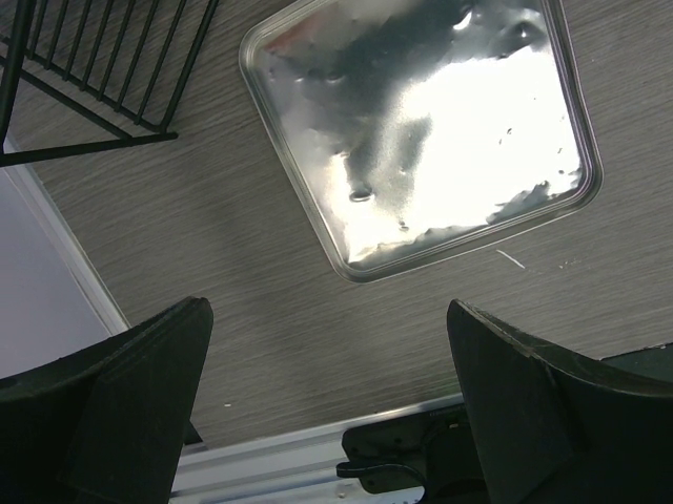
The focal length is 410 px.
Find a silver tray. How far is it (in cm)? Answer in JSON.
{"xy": [426, 121], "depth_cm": 26.6}
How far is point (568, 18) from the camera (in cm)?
23.5
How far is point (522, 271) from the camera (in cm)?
29.2
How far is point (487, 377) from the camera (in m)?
0.112
